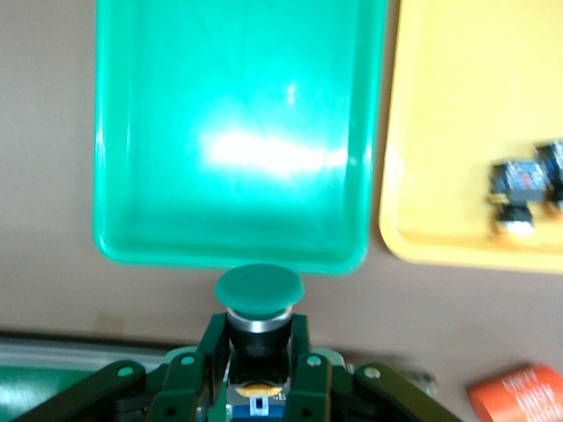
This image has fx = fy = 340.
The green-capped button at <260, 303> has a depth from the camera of one hundred thirty-nine millimetres.
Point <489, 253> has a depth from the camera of three hundred twenty millimetres.
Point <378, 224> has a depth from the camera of three hundred thirty-six millimetres.
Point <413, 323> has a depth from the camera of three hundred forty-eight millimetres.
